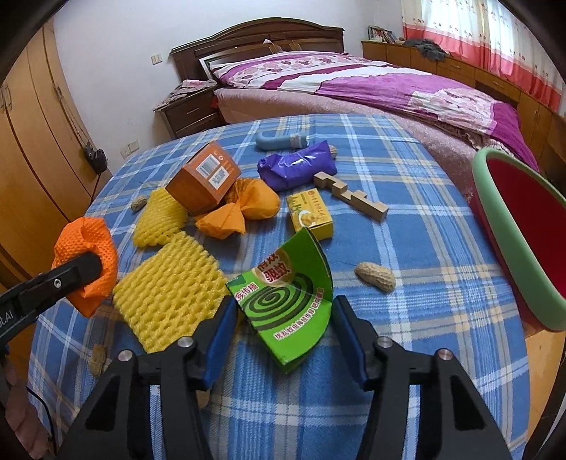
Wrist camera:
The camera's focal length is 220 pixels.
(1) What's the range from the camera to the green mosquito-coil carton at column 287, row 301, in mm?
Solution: about 118 millimetres
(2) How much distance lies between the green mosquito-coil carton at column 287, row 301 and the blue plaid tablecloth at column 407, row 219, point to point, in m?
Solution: about 0.121 metres
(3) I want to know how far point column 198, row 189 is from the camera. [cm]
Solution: about 16.2 centimetres
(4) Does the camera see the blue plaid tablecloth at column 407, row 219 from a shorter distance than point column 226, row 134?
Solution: yes
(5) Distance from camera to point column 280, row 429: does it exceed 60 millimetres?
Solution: yes
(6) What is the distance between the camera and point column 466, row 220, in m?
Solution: about 0.148 metres
